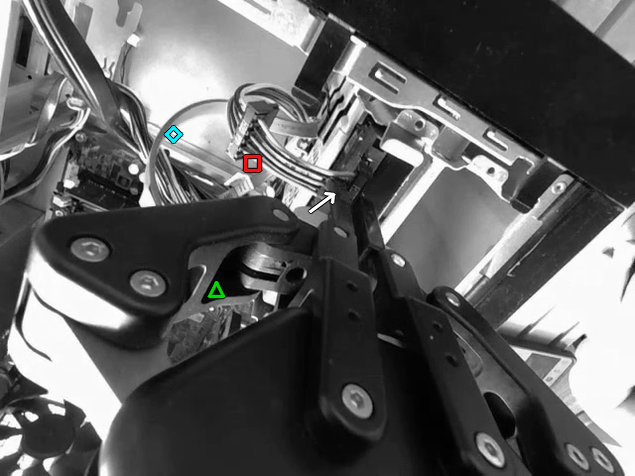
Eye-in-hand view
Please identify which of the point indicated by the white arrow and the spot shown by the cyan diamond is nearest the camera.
The point indicated by the white arrow.
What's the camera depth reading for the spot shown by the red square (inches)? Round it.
Around 12 inches.
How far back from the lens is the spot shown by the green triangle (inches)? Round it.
Around 4 inches.
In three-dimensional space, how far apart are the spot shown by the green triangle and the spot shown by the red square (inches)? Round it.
Around 9 inches.
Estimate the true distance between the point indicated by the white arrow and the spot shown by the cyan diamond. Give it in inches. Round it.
Around 8 inches.
